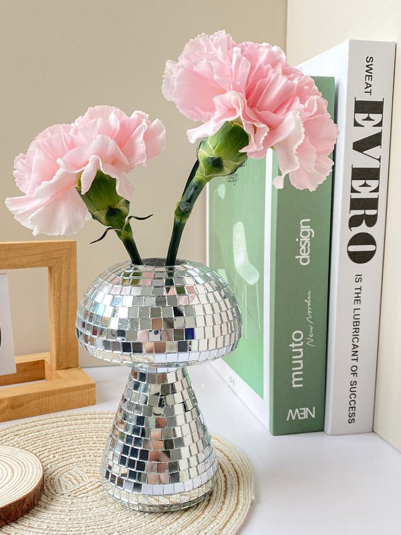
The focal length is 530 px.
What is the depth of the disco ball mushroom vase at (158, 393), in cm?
47.1
